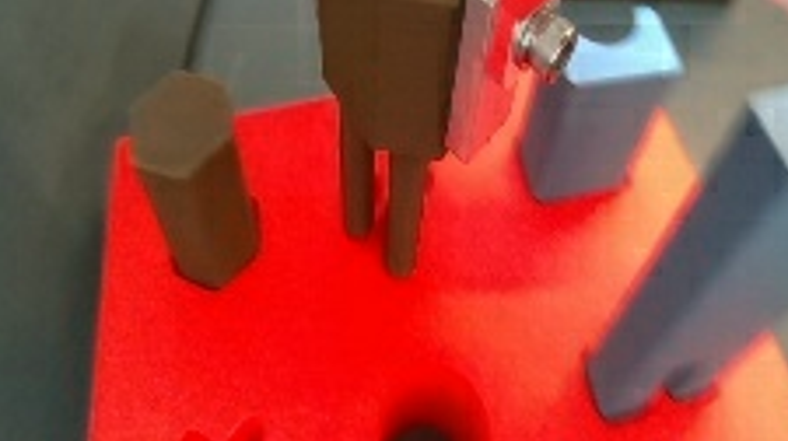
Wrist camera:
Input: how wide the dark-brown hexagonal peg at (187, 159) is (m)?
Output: 0.027
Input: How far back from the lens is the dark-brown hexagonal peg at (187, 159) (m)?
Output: 0.159
